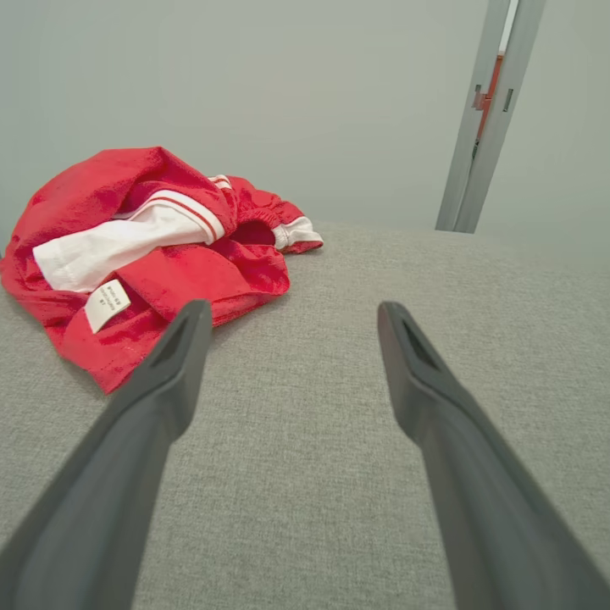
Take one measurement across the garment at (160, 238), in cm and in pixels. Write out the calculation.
True size ≈ 22.1 cm
Edge pixels: (30, 313), (252, 187)
Size in pixels = √((252 - 30)² + (313 - 187)²) = 255 px
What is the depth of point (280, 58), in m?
0.668
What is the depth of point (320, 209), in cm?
79.2
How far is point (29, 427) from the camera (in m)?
0.227
